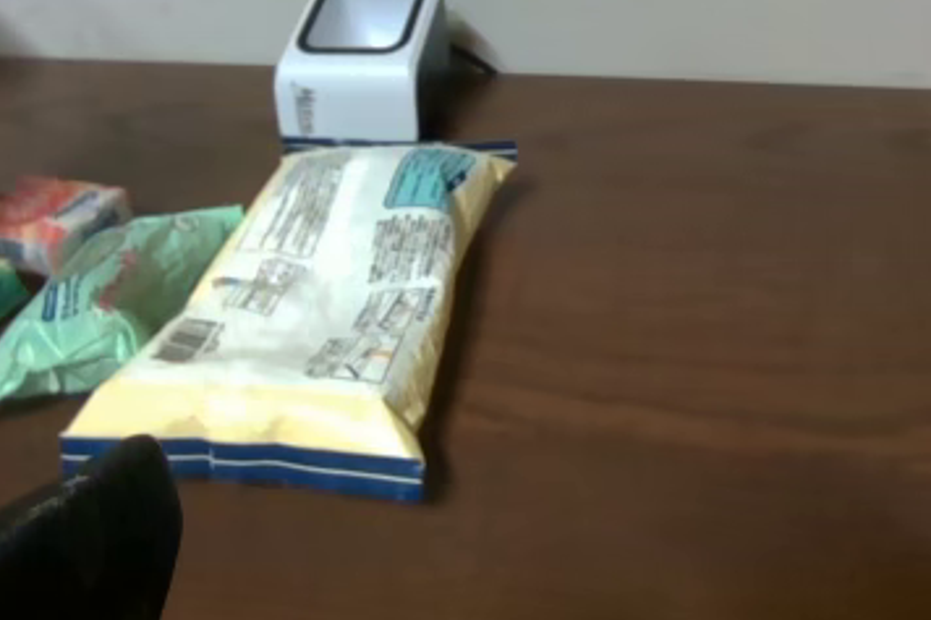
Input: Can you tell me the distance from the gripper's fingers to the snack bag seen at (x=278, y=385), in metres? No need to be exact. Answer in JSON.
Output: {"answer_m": 0.24}
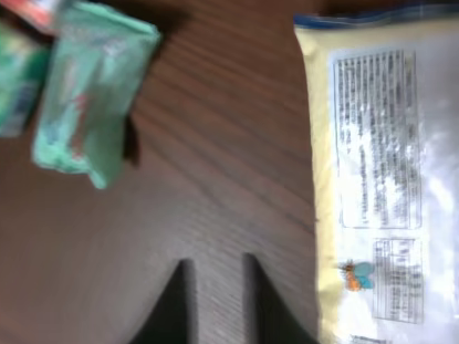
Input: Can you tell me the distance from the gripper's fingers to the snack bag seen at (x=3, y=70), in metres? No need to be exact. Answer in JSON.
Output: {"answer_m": 0.24}
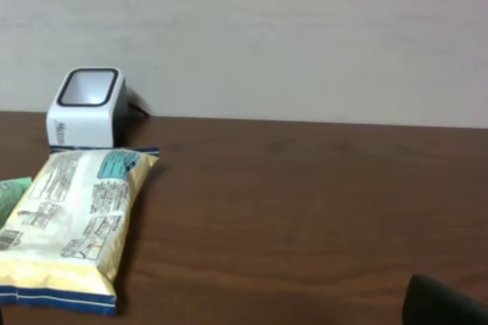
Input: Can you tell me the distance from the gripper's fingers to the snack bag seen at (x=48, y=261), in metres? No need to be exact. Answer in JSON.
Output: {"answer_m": 0.24}
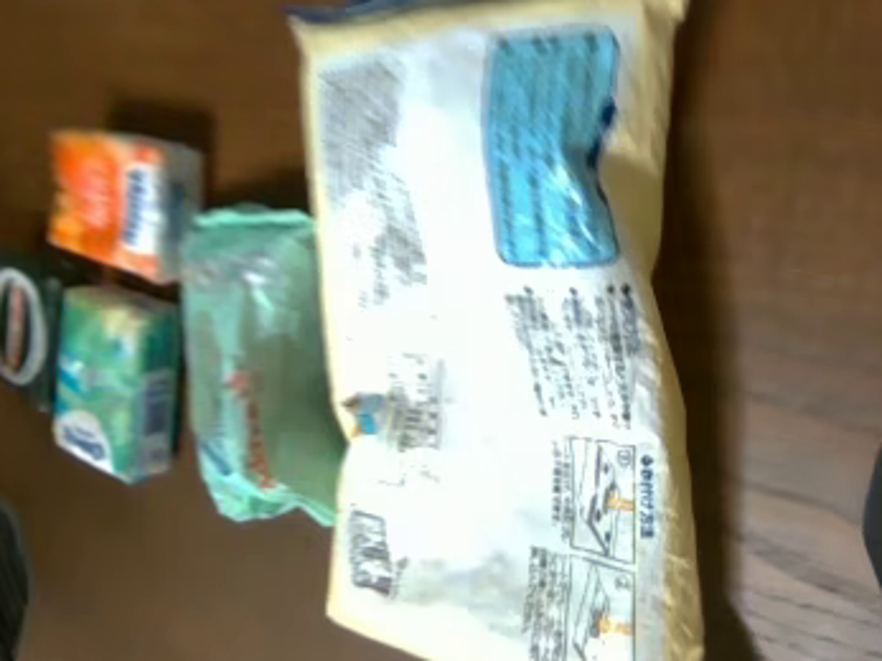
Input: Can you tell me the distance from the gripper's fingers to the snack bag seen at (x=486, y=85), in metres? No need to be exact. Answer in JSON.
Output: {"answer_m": 0.14}
